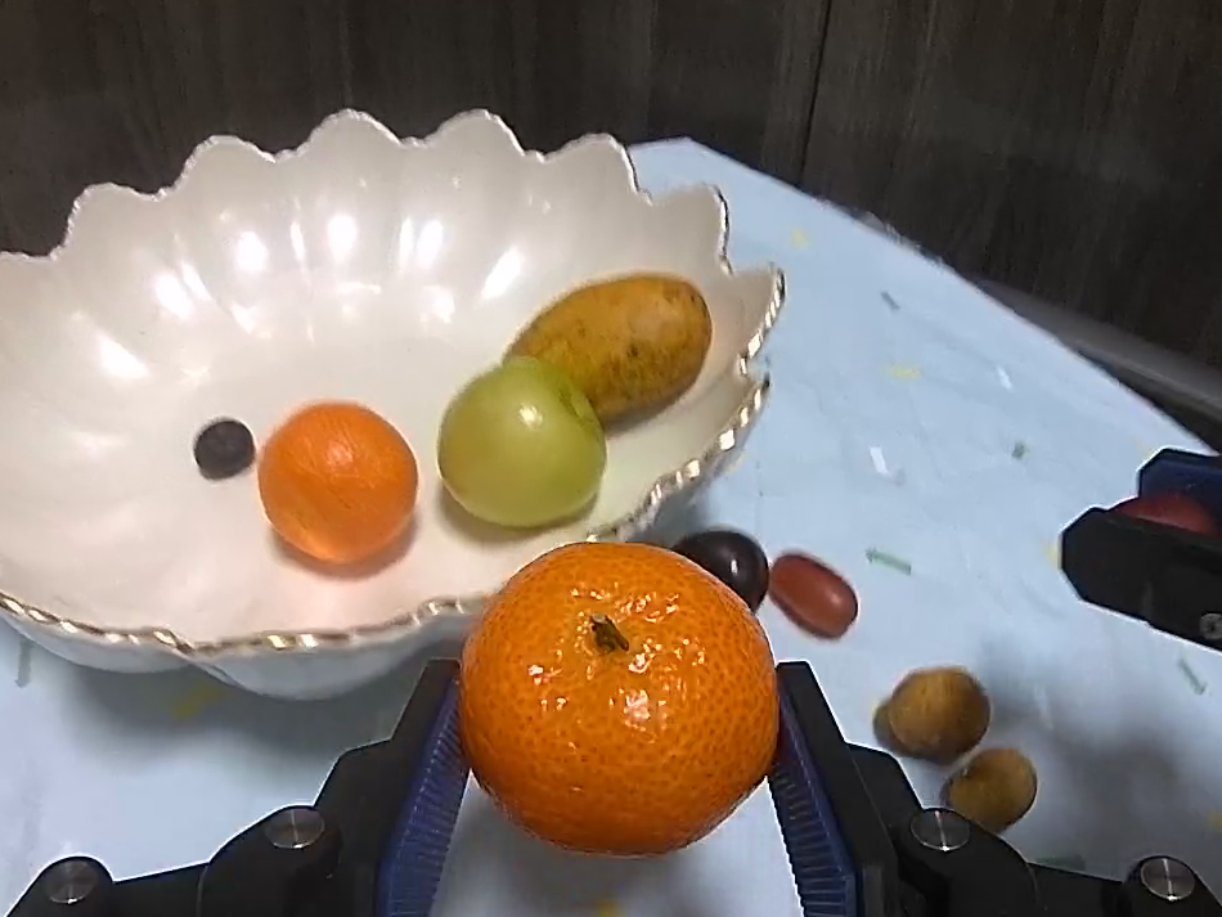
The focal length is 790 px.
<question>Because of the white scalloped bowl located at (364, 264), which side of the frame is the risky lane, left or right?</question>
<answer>Left</answer>
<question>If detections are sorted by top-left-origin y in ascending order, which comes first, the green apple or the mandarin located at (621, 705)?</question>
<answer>The green apple</answer>
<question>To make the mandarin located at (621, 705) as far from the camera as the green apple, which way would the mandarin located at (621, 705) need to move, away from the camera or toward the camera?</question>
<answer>Away from the camera</answer>
